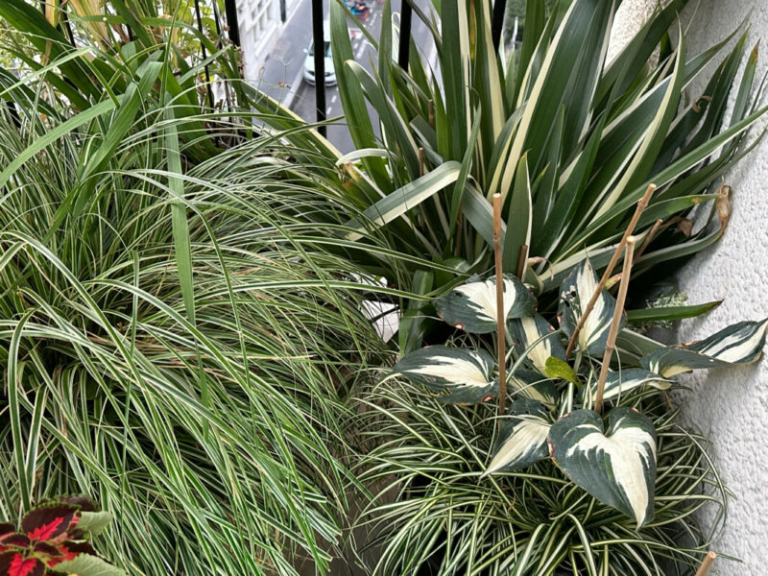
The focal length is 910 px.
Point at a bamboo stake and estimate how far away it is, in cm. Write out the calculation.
Position in the image: (499, 305)
Edges: (495, 194), (503, 415)
Apparent size = sqrt((503 - 495)^2 + (415 - 194)^2) = 221 px
Actual size ≈ 25.7 cm
Distance from the camera = focal length * actual size / apparent size = 910 * 25.7 / 221 = 105.8 cm
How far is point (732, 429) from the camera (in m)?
1.145
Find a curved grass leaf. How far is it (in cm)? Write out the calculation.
Position in the image: (405, 199)
Edges: (347, 234), (460, 165)
Apparent size = sqrt((460 - 347)^2 + (234 - 165)^2) = 132 px
Actual size ≈ 19.6 cm
Distance from the camera = focal length * actual size / apparent size = 910 * 19.6 / 132 = 135.1 cm
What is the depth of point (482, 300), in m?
1.207
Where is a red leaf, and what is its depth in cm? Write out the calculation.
Position in the image: (47, 521)
Edges: (23, 529), (76, 511)
Apparent size = sqrt((76 - 23)^2 + (529 - 511)^2) = 56 px
Actual size ≈ 5.3 cm
Distance from the camera = focal length * actual size / apparent size = 910 * 5.3 / 56 = 86.1 cm
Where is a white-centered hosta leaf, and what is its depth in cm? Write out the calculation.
Position in the image: (610, 458)
Edges: (565, 416), (653, 500)
Apparent size = sqrt((653 - 565)^2 + (500 - 416)^2) = 122 px
Actual size ≈ 13.4 cm
Distance from the camera = focal length * actual size / apparent size = 910 * 13.4 / 122 = 100.0 cm
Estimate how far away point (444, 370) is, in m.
1.149
